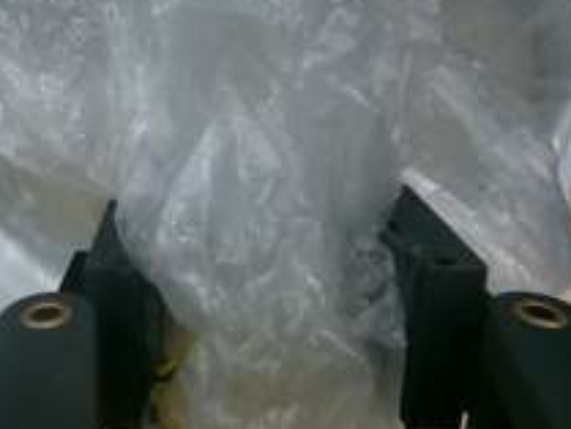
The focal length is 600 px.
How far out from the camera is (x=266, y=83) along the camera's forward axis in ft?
0.266

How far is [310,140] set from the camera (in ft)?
0.263

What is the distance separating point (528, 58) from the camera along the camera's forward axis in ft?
0.726

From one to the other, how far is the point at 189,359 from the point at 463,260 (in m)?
0.037

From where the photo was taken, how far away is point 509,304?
0.244 feet

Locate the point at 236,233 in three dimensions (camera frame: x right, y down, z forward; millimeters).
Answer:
(-6, 2, 76)

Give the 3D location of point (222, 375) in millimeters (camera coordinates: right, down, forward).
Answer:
(-8, 21, 78)

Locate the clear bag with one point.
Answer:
[241,165]

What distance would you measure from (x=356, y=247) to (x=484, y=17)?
0.587ft

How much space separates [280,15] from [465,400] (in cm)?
5.7

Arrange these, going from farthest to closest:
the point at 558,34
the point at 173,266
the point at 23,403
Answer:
1. the point at 558,34
2. the point at 173,266
3. the point at 23,403

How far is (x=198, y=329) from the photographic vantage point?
0.076m

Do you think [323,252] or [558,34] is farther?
[558,34]

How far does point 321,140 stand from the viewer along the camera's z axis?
0.264 ft

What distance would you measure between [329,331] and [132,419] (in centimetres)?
2.8

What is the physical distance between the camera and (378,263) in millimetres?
83

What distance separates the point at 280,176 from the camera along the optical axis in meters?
0.078

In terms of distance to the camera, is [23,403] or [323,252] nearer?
[23,403]
